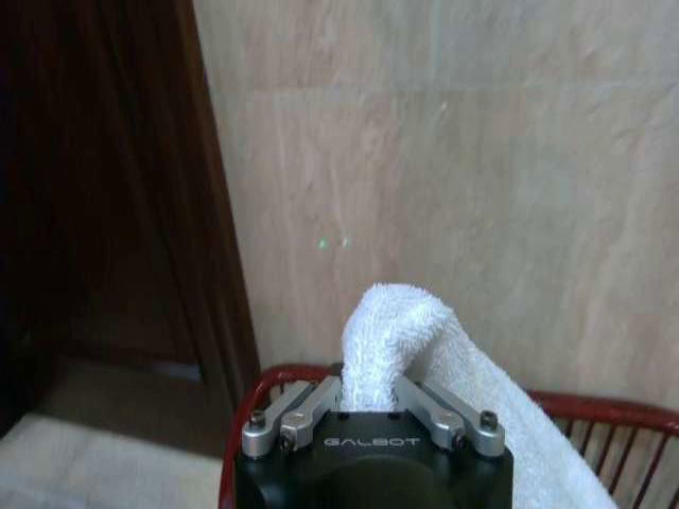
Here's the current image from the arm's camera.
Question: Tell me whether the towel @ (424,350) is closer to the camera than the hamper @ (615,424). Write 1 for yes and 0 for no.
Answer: 1

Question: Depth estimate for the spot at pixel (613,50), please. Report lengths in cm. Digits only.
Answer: 23.4

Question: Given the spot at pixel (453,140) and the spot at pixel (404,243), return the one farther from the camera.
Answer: spot at pixel (404,243)

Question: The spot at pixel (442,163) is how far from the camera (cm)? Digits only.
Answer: 29.6

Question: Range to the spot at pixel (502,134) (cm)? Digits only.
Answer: 27.4

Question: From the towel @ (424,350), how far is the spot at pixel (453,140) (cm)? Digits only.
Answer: 16.8

